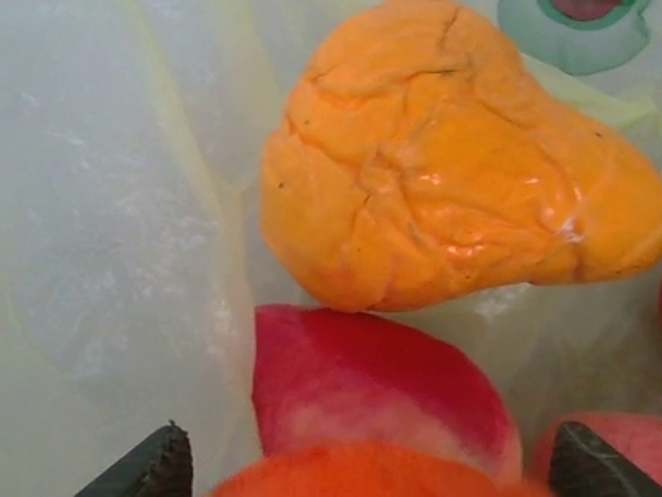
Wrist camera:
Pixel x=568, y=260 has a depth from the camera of 12.0 cm.
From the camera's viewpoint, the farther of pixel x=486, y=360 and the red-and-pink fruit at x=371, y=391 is pixel x=486, y=360.
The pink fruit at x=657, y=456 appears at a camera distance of 12.5 cm.
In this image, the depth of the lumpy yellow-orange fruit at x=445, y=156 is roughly 11.1 cm.
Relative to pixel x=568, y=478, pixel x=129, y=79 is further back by 13.5 cm.
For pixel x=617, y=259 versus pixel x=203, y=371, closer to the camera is pixel x=617, y=259.
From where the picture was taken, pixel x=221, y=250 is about 19.3 cm away.
